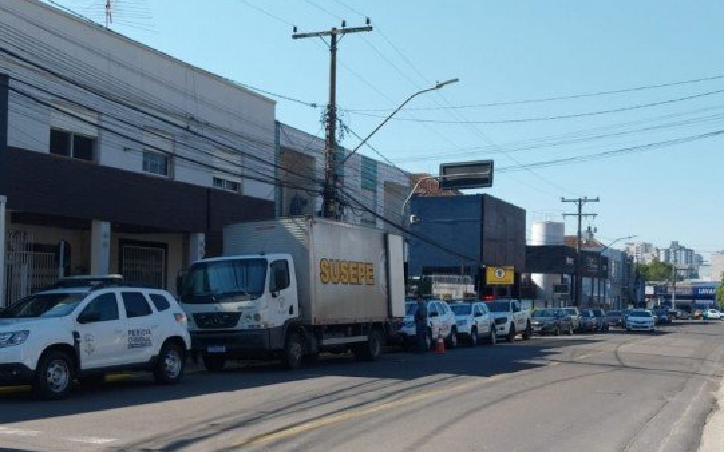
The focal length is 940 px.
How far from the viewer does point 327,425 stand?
12.0 m

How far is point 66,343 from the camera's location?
46.7 feet

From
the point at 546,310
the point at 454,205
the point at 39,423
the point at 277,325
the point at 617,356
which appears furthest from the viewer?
the point at 454,205

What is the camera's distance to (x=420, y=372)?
20430 mm

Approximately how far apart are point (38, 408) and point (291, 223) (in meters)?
9.44

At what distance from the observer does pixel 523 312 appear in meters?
41.0

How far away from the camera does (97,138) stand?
2494 cm

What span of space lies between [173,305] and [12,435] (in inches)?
253

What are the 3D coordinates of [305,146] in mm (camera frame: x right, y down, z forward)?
(-2129, -3007, 35440)

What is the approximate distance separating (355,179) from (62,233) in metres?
16.1

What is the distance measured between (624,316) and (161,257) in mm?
36672

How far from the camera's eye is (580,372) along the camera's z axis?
2200 centimetres

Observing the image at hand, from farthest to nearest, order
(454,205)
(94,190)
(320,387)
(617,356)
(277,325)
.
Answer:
(454,205), (617,356), (94,190), (277,325), (320,387)

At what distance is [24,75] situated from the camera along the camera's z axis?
22.3 meters

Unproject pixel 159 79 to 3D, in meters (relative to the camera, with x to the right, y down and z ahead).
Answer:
(-5.79, -4.20, 26.76)

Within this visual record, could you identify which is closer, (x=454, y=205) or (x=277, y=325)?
(x=277, y=325)

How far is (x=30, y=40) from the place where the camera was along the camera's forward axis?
2230cm

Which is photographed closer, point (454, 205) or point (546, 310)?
point (546, 310)

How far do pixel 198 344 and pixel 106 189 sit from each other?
22.3 feet

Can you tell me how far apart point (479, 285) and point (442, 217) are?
518cm

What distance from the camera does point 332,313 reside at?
72.4 ft

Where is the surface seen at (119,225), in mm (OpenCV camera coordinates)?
(-6878, -19, 26396)

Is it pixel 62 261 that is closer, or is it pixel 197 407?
pixel 197 407
